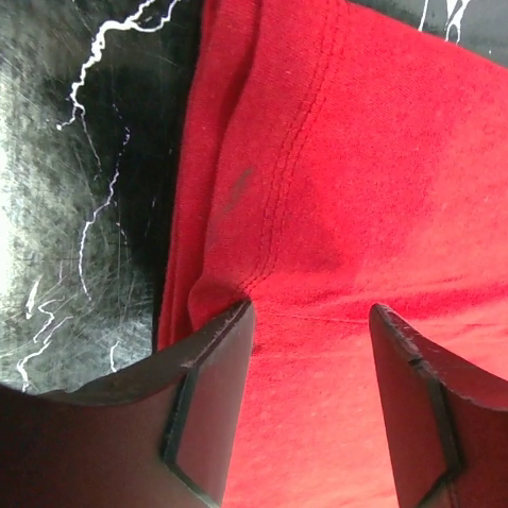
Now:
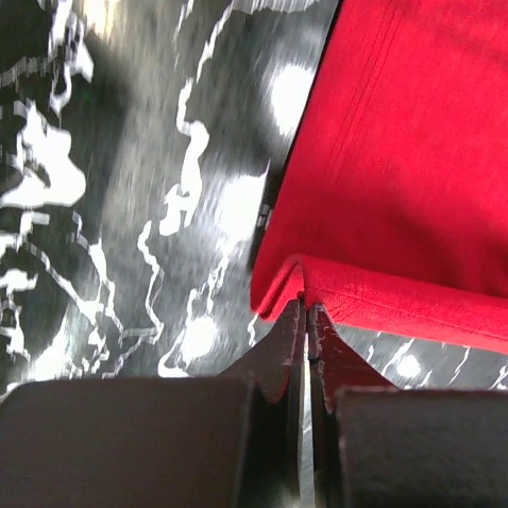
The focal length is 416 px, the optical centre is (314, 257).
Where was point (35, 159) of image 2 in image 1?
out of view
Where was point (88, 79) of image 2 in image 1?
out of view
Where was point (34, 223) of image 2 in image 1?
out of view
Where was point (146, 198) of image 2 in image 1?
out of view
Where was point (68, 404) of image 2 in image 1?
on the gripper
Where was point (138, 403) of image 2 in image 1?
on the gripper
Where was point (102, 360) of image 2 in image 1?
out of view
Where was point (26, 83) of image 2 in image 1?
out of view
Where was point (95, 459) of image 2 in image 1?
on the gripper
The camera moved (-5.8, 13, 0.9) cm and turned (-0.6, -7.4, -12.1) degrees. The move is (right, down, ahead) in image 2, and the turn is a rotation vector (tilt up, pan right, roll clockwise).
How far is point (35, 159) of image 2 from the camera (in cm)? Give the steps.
Match in image 1: out of view, so can't triangulate
Estimated depth ≈ 16.4 cm
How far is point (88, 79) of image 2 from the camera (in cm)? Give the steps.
Match in image 1: out of view, so can't triangulate
Estimated depth ≈ 15.1 cm
